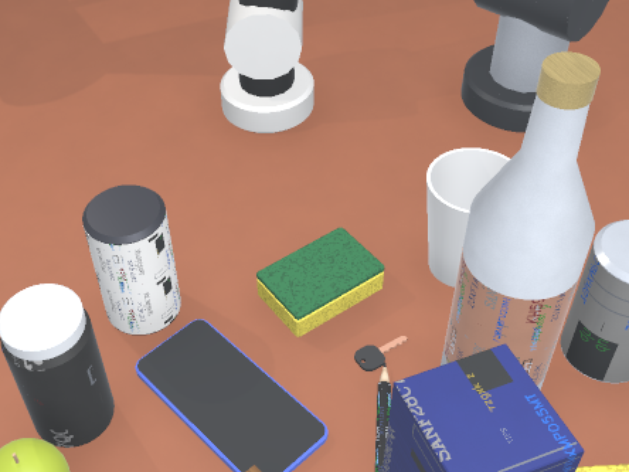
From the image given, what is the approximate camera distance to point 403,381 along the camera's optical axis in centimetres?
46.1

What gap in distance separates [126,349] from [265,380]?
0.125m

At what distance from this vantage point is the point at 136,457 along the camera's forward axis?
646mm

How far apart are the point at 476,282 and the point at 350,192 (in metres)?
0.292

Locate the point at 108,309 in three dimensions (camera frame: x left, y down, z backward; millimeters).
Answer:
(174, 63, -713)

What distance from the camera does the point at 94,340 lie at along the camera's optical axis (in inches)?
23.74

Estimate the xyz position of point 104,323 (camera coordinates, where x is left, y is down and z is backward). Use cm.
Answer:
(18.3, 7.7, -73.4)

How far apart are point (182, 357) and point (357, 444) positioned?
0.158 meters

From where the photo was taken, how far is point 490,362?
18.54 inches

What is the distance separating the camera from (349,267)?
74.2 centimetres

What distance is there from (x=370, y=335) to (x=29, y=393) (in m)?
0.285

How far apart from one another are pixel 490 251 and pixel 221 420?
0.250 metres

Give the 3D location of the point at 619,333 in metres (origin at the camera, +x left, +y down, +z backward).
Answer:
(-0.221, 0.071, -0.654)

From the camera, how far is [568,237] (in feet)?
1.756

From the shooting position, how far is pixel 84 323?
23.01 inches

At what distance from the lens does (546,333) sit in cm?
59.6

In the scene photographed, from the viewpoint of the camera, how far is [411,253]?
79.5cm
